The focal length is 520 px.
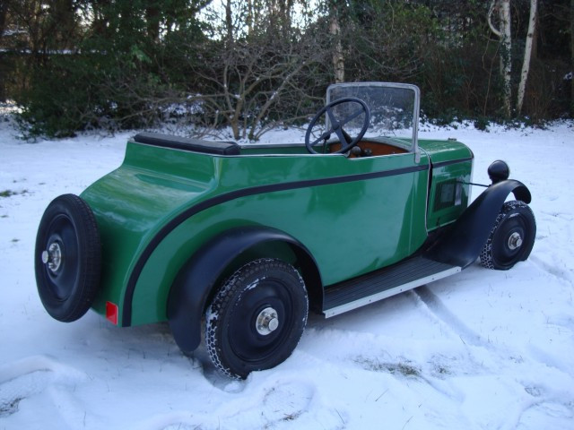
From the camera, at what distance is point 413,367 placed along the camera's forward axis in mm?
2887

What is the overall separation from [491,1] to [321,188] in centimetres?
1320

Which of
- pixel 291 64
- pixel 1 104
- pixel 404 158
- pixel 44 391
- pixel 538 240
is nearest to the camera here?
pixel 44 391

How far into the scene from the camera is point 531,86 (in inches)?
545

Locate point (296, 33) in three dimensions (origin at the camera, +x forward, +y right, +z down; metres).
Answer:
(9.78, 0.18, -3.43)

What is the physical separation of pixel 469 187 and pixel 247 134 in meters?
6.69

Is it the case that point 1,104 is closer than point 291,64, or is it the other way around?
point 291,64

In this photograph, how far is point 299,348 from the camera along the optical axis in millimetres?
3078

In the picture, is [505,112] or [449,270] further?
[505,112]

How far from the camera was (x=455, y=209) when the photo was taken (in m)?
4.42

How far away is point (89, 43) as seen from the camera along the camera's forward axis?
9.77 m

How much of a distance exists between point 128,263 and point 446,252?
2529 millimetres

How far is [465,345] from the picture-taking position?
3117 millimetres

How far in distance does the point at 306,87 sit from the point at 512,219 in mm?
7727

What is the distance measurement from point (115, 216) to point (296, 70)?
7.56 m

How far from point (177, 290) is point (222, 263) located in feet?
0.90

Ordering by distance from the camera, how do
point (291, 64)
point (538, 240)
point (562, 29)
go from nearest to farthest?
point (538, 240)
point (291, 64)
point (562, 29)

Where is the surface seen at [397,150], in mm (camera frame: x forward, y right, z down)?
(3996, 855, -495)

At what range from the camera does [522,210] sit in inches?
172

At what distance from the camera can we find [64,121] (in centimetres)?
1020

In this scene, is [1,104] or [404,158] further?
[1,104]

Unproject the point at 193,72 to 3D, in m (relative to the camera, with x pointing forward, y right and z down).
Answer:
(10.79, -1.95, -2.98)

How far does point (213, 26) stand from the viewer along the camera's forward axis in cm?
998
